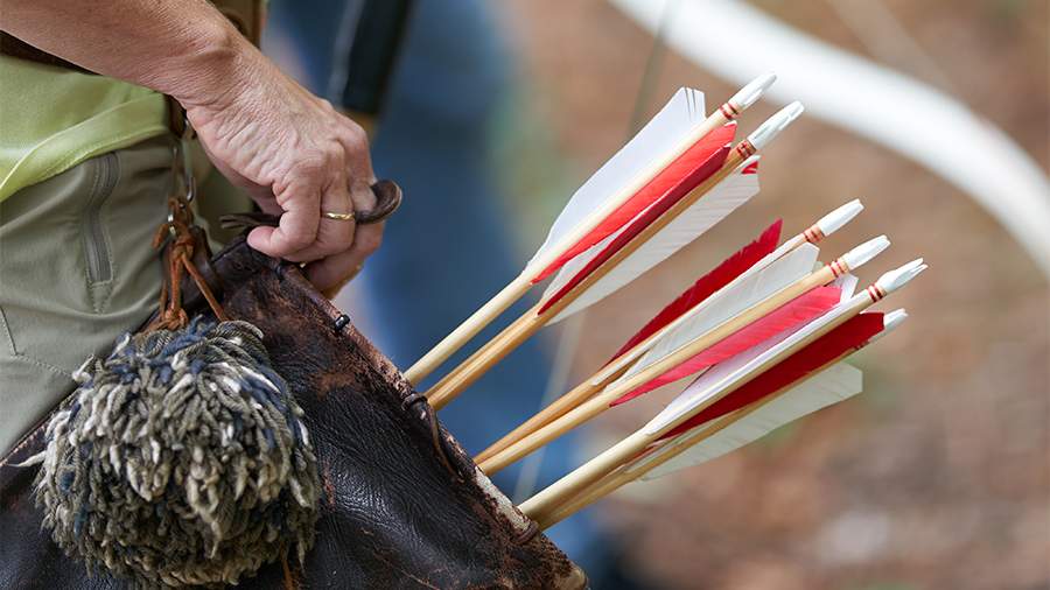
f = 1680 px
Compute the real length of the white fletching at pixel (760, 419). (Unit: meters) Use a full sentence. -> At its longest, the white fletching at pixel (760, 419) measures roughly 0.108 m.
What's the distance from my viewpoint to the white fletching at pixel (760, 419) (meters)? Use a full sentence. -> The distance between the lens and the white fletching at pixel (760, 419) is 0.731 m.
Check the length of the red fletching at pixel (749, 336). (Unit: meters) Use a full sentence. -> Based on the photo, the length of the red fletching at pixel (749, 336) is estimated at 0.107 m.
